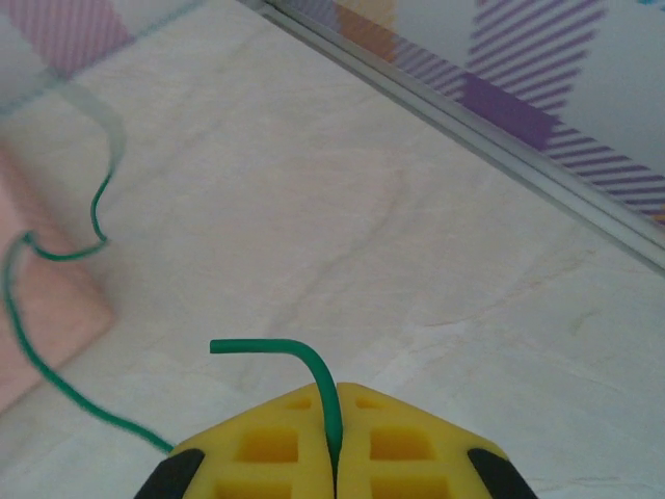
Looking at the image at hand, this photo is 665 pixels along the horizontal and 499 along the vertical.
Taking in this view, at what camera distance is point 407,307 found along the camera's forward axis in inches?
8.97

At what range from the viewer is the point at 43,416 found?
0.747 ft

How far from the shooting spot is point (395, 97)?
0.34 m

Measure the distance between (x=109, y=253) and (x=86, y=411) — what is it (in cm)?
10.5

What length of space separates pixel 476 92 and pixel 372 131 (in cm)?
11.2

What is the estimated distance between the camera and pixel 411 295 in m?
0.23

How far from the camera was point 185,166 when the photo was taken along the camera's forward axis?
0.31 meters

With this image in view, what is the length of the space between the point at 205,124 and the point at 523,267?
0.26m

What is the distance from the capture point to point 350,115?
0.31 metres

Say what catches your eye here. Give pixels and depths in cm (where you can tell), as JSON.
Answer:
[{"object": "pink basket", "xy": [42, 312], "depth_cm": 20.3}, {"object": "green cable", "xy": [324, 376]}]

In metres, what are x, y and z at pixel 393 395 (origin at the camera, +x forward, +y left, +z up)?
(0.205, -0.033, -0.073)

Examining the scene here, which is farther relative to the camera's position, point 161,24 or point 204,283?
point 161,24

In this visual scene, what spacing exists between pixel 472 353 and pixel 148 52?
0.41 metres

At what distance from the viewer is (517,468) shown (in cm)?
18.1

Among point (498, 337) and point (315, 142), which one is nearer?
point (498, 337)

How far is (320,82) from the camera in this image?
339 mm

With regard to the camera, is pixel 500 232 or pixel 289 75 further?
pixel 289 75

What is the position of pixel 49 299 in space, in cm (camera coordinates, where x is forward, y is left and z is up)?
(20.2, 13.9, -2.4)
